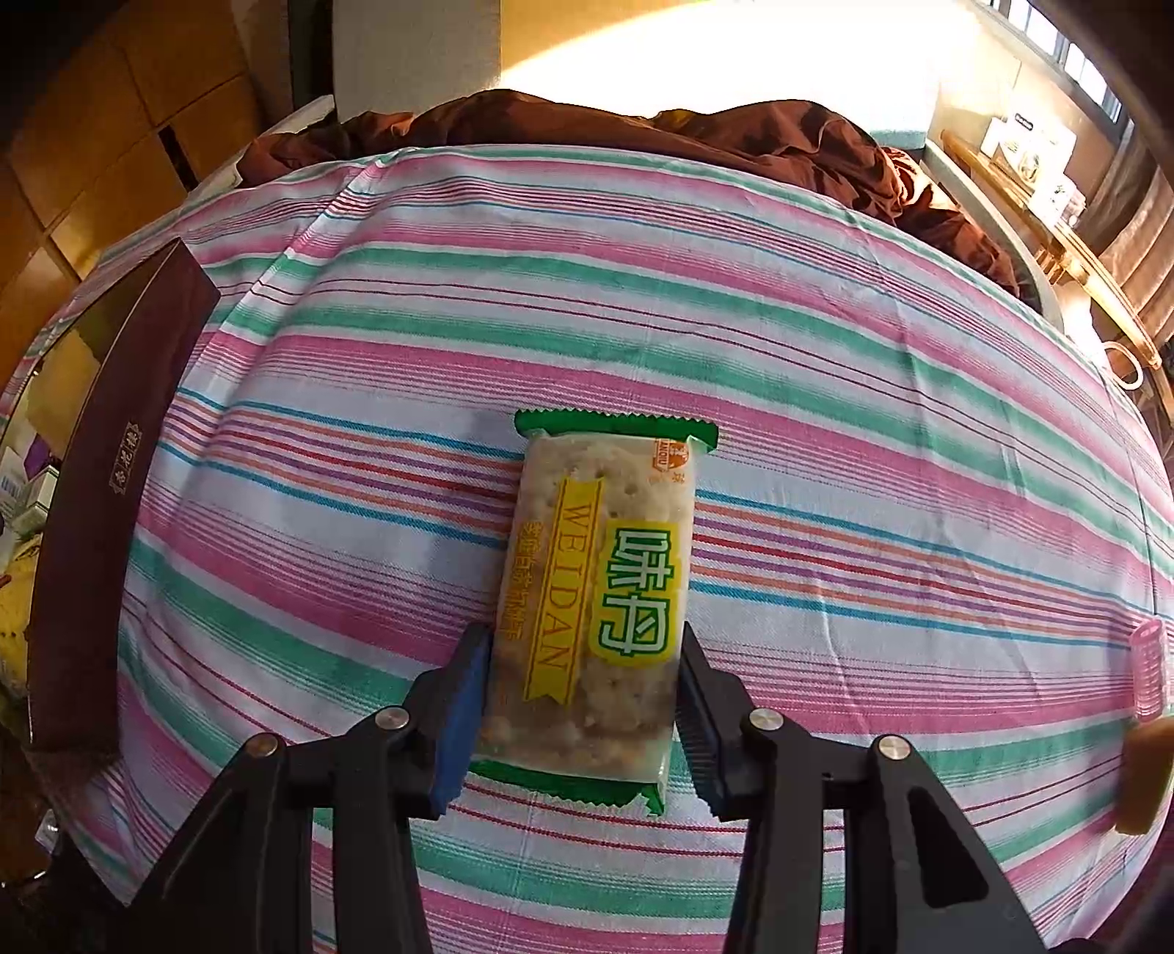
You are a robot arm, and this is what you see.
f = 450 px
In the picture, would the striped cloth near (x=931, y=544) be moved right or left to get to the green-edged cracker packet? left
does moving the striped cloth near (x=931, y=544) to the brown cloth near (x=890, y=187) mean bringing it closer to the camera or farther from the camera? farther
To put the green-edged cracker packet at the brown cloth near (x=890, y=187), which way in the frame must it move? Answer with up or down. up
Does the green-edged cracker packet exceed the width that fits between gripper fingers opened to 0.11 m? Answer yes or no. no
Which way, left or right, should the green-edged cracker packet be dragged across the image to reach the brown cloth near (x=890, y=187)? right
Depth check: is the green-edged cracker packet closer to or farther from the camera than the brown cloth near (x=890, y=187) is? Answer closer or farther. closer
